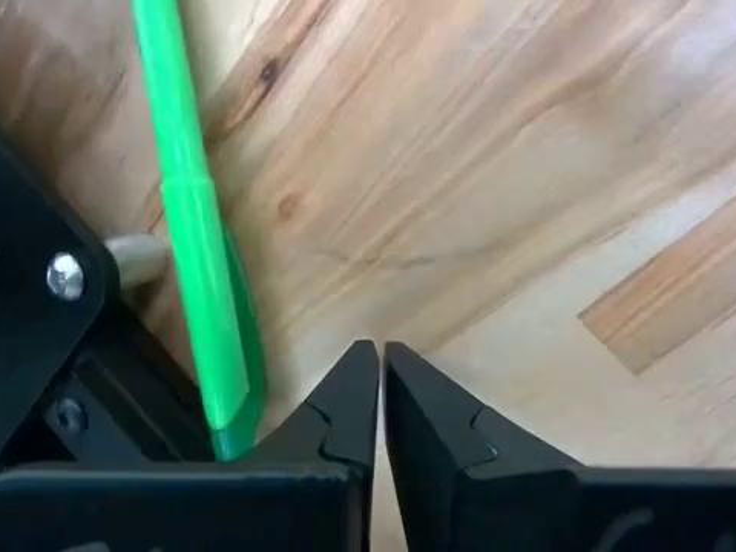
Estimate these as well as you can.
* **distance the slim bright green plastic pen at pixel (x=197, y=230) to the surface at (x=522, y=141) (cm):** 6.8
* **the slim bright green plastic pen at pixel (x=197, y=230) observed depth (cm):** 10.3
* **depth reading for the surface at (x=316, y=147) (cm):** 10.7
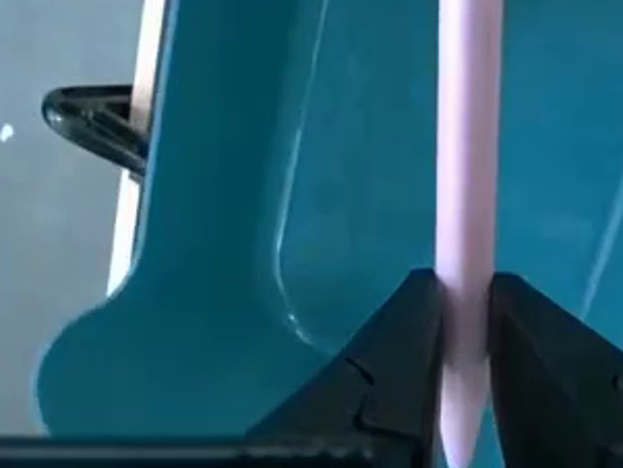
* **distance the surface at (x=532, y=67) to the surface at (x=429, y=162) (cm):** 5.8
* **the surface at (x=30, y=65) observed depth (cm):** 153.4
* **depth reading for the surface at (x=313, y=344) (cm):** 31.1
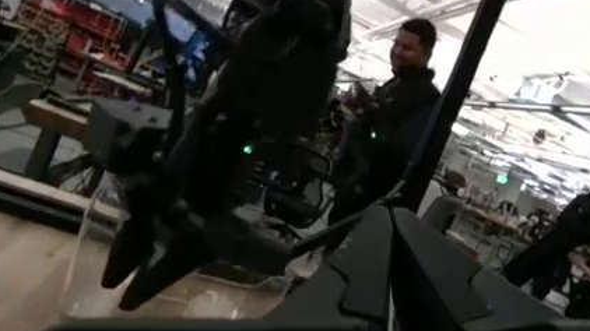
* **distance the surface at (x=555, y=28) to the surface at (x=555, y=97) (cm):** 103.9
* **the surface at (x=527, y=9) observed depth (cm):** 356.6
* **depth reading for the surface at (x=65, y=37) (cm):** 514.1
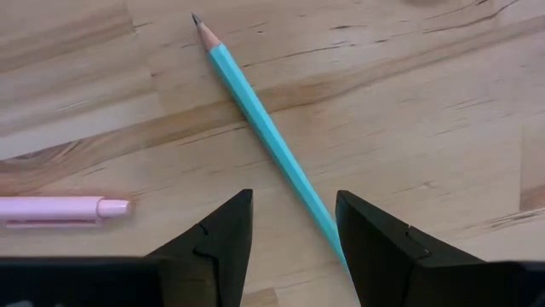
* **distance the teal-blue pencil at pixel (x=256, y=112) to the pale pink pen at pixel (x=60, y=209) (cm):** 8.8
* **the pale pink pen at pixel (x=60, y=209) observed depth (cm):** 10.9
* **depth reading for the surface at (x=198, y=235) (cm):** 6.8
